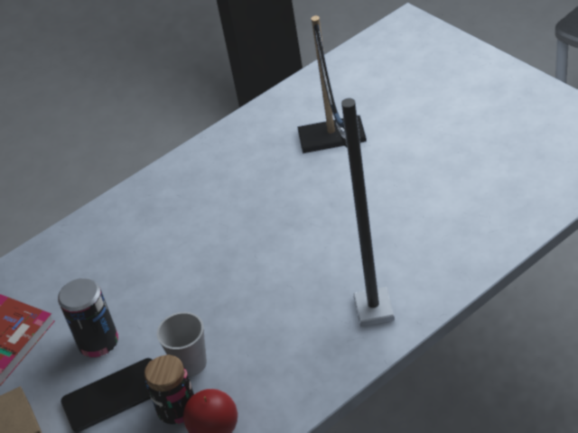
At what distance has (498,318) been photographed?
8.596 ft

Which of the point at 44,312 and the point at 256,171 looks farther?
the point at 256,171

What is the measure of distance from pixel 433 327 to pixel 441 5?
209.7cm

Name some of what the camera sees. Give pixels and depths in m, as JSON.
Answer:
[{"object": "cup", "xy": [183, 335], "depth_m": 1.675}, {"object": "phone", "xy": [107, 397], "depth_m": 1.648}]

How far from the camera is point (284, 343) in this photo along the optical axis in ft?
5.532

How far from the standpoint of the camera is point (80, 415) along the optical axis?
163.1cm

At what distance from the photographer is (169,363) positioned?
156.2 centimetres

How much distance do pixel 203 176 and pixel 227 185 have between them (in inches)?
2.12

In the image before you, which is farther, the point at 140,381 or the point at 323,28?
the point at 323,28

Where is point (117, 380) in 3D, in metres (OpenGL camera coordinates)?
(-0.261, -0.250, -1.668)

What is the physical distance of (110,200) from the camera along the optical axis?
6.473 ft

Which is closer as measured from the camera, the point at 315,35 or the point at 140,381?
the point at 140,381

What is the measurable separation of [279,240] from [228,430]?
406mm

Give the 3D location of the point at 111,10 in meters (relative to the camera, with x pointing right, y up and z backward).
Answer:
(-0.618, 0.719, -3.808)

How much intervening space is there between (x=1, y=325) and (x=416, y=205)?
715 millimetres

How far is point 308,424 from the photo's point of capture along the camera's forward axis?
5.166 feet

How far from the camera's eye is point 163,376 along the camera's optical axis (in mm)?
1548

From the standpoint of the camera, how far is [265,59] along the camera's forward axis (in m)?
2.980
